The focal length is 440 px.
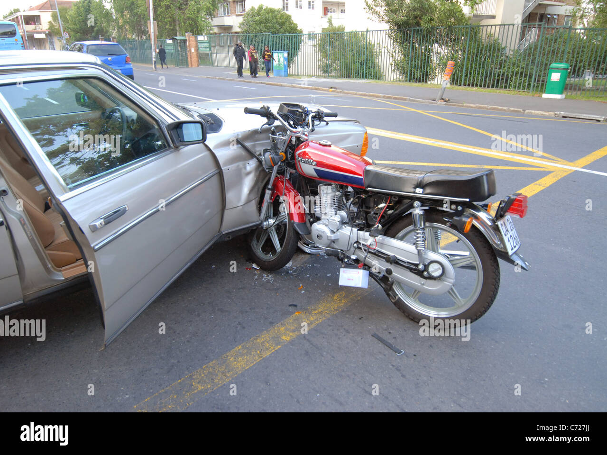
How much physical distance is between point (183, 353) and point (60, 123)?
187 centimetres

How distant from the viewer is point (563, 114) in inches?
488

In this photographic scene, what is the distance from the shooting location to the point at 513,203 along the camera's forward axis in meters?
2.65

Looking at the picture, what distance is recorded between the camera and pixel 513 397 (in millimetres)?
2562

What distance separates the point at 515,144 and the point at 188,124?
288 inches

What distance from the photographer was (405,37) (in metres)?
21.3

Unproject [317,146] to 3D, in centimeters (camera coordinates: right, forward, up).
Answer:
(11, 333, 62)

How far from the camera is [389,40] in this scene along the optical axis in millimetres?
22283

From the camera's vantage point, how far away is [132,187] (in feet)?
8.75

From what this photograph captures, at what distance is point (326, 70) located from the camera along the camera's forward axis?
84.3 ft

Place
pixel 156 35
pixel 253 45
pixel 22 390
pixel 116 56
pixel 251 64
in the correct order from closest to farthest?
pixel 22 390 < pixel 116 56 < pixel 251 64 < pixel 253 45 < pixel 156 35

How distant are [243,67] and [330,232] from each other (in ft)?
107

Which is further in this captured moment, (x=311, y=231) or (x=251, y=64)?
(x=251, y=64)

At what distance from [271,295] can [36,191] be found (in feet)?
6.83

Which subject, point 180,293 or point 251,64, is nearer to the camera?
point 180,293

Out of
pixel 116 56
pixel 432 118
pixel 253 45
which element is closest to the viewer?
pixel 432 118

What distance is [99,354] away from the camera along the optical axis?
2.95 metres

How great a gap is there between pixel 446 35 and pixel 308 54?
9.73 metres

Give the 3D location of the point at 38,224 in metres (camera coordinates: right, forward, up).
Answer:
(-1.83, 3.02, 0.02)

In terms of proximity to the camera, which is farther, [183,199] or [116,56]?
[116,56]

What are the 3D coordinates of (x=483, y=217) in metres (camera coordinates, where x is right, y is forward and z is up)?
(1.15, 2.78, 0.06)

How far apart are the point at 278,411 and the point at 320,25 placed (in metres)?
53.3
